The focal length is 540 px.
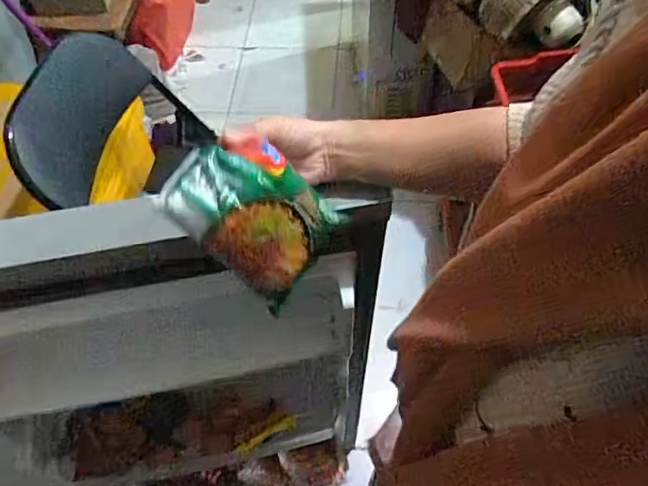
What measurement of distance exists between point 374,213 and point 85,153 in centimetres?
94.5

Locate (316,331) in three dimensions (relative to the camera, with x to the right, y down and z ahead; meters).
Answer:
(-0.008, 0.094, 0.579)

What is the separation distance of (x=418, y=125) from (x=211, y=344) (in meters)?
0.297

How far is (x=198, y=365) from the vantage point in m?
0.563

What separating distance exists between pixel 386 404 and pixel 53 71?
1.120m

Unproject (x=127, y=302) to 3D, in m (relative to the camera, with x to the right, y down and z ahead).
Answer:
(-0.184, 0.055, 0.505)

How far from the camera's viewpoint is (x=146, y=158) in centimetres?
154.4

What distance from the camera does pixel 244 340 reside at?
56.2 cm

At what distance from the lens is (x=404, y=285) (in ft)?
5.276

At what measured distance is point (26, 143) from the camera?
112.1cm

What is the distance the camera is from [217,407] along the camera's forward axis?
762 mm

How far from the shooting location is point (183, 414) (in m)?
0.750

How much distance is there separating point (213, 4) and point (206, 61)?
1.024 ft

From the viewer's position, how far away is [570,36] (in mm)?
1203

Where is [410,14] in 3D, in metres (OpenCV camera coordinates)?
(0.223, -0.591, 1.396)

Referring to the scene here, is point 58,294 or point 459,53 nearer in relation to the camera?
point 58,294

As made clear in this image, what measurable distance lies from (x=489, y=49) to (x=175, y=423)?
0.984m

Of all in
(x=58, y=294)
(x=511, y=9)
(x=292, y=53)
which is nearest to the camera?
(x=58, y=294)

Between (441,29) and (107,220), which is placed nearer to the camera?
(107,220)

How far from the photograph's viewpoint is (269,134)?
434 millimetres

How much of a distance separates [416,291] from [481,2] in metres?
0.813

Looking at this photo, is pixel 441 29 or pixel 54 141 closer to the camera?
pixel 54 141

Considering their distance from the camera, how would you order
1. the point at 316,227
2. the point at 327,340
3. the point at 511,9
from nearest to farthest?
the point at 316,227, the point at 327,340, the point at 511,9
